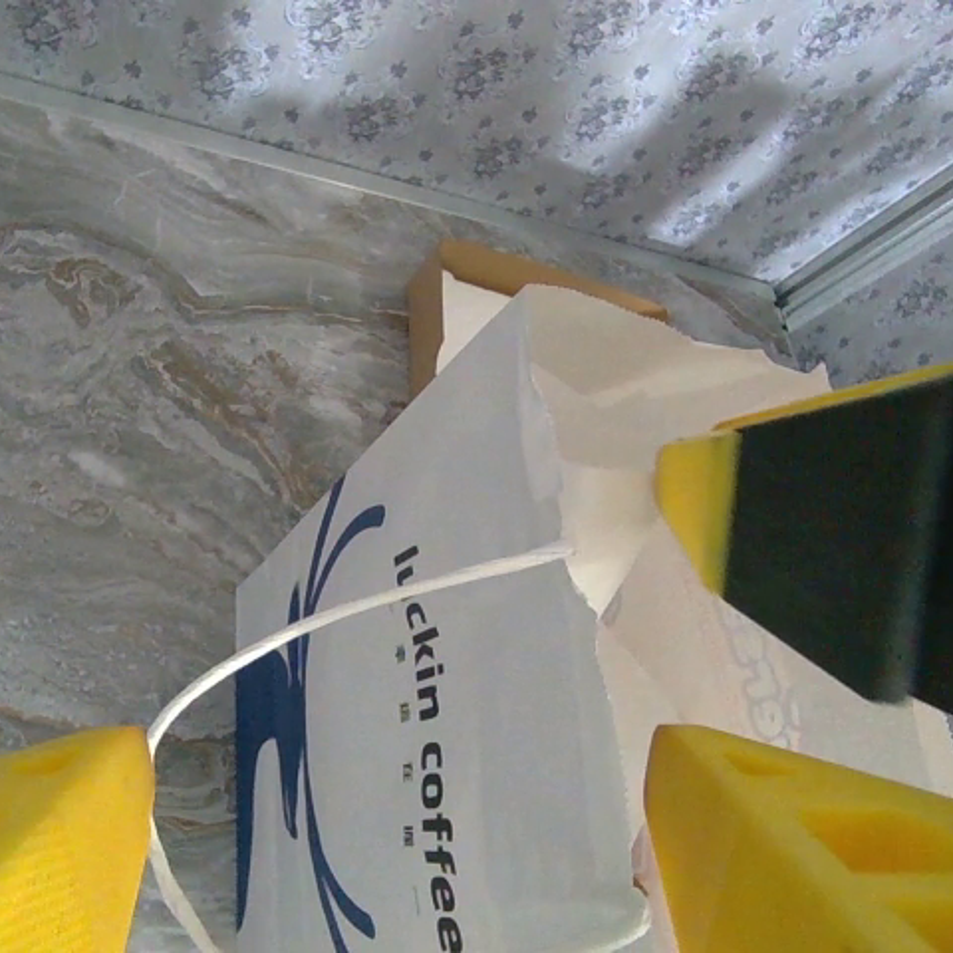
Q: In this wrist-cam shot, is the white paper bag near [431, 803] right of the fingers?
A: yes
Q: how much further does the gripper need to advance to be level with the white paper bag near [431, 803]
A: 0.089 m
